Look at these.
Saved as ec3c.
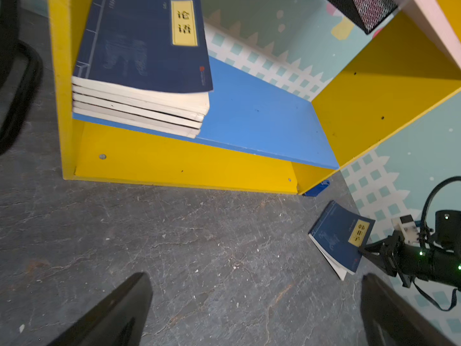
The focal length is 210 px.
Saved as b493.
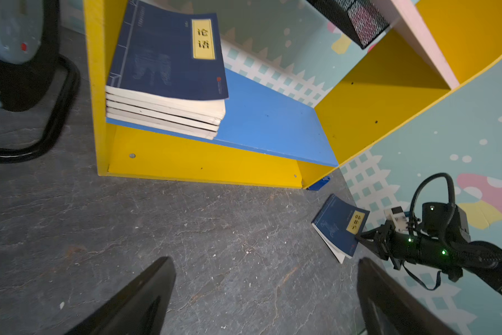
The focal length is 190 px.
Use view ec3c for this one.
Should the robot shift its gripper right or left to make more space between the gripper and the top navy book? right
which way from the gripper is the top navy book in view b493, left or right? left
